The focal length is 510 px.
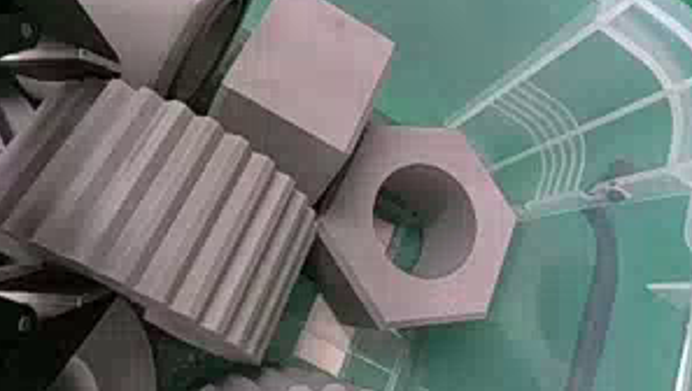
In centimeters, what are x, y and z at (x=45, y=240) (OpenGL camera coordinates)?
(-7.9, -1.2, -13.0)

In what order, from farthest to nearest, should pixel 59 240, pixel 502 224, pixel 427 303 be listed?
pixel 502 224 > pixel 427 303 > pixel 59 240

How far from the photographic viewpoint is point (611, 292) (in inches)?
6.77

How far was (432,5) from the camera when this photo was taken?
203 mm

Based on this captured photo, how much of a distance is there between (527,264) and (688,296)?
0.076 m

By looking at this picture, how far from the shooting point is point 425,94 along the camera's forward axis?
0.255m

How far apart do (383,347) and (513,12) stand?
0.165 meters

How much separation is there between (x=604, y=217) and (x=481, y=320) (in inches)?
2.75

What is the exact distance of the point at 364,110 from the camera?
171 mm

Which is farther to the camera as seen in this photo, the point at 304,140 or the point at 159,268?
the point at 304,140

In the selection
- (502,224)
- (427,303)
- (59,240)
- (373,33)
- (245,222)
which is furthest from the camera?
(502,224)

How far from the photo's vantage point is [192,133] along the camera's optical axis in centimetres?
15.0

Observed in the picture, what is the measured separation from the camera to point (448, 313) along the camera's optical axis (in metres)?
0.210

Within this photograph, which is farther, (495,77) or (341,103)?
(495,77)

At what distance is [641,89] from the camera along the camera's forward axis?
0.188m

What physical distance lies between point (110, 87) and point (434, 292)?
0.470 feet

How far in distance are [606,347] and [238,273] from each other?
11.7cm

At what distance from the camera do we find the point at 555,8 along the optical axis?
18.1cm

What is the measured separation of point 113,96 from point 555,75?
0.167 meters

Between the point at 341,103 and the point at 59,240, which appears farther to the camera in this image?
the point at 341,103

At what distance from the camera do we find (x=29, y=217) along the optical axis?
0.130 m

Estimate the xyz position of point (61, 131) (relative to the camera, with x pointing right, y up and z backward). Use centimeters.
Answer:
(-8.2, 1.9, -14.1)

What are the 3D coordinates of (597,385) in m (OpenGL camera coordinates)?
(0.077, -0.058, -0.159)
